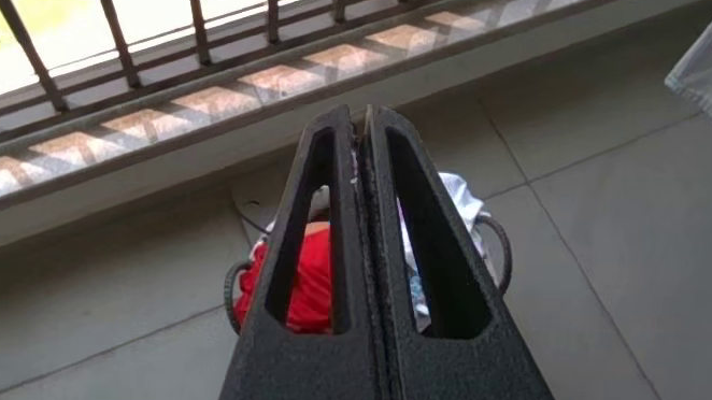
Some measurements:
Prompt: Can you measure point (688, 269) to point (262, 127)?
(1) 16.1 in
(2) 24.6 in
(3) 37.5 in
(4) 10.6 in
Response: (3)

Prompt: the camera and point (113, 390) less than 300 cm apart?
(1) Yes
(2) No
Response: (1)

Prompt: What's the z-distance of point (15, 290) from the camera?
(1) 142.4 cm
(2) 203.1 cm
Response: (1)

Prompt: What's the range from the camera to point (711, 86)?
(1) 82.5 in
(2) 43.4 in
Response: (2)

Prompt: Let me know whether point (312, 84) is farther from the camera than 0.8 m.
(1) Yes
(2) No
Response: (1)

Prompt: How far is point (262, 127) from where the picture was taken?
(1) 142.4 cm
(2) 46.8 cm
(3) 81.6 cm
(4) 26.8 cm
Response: (1)

